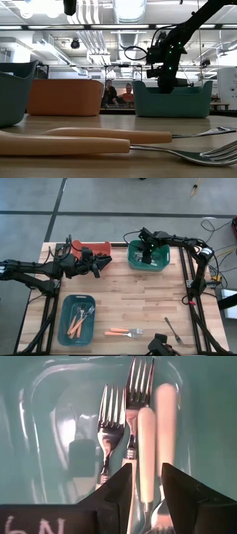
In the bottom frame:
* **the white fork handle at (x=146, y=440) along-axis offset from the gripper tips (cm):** 3.3
